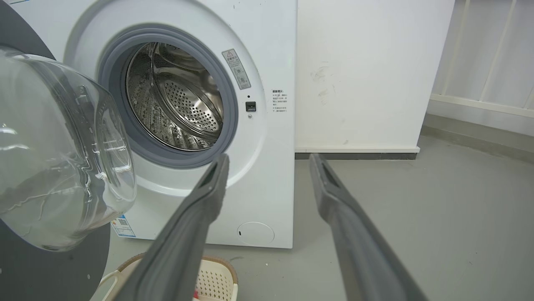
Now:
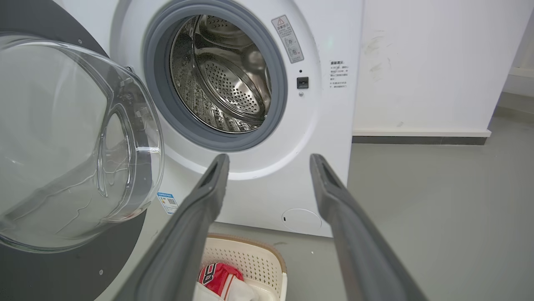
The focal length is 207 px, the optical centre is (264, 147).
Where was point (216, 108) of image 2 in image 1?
[174, 125]
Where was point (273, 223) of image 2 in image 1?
[227, 238]
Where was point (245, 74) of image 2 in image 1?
[204, 94]
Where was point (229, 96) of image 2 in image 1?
[189, 114]
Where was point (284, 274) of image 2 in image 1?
[235, 285]
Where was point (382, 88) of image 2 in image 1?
[330, 111]
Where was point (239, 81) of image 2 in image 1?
[198, 100]
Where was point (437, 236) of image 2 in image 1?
hidden
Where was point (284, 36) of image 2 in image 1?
[233, 67]
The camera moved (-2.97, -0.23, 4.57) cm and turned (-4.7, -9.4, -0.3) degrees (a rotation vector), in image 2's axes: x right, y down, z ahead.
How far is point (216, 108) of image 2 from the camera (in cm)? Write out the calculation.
In image 1: (174, 125)
Lens distortion: small
Corrected for the turn = (174, 125) rotated by (4.7, 9.4, 0.3) degrees = (211, 109)
Parallax in x = 211 - 216 = -5 px, too small to triangulate
Estimated depth ≈ 85.4 cm
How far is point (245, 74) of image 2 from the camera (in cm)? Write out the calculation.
In image 1: (204, 94)
Lens distortion: small
Corrected for the turn = (204, 94) rotated by (4.7, 9.4, 0.3) degrees = (239, 77)
Parallax in x = 239 - 245 = -6 px, too small to triangulate
Estimated depth ≈ 81.1 cm
